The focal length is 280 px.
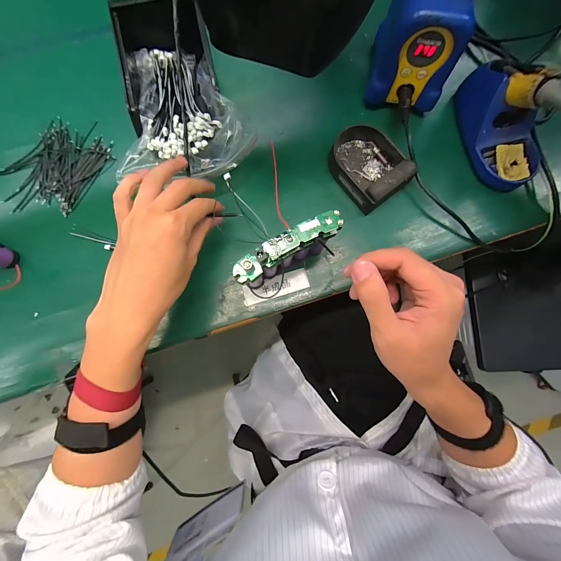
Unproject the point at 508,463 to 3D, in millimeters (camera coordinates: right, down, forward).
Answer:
(227, 182, 282)

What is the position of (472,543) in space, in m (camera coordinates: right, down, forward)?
(0.135, 0.185, 0.200)

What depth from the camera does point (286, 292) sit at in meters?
0.35

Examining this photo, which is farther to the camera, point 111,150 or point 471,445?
point 111,150

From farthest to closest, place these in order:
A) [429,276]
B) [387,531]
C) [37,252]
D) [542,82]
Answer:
[37,252], [542,82], [387,531], [429,276]

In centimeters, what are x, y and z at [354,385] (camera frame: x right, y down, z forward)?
(11.3, 16.1, 43.5)

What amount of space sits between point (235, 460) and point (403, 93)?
685mm

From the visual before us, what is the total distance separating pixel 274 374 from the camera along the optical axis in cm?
51.2

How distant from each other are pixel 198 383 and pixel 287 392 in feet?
2.60

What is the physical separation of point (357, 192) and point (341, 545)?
0.36 meters

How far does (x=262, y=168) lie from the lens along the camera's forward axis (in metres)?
0.41

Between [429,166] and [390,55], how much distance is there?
198mm

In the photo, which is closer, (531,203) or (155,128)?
(155,128)

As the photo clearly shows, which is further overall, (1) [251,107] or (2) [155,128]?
(1) [251,107]

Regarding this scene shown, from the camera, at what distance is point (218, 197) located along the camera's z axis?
345mm

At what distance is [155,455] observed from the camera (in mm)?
1024

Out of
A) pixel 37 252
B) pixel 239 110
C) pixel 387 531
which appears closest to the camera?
pixel 387 531

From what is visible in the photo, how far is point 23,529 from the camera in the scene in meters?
0.25

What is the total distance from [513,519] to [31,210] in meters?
0.63

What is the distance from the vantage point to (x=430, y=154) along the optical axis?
1.536ft

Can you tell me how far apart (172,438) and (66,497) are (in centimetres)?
93.9

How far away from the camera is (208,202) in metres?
0.29

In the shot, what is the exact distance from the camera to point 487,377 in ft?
3.67
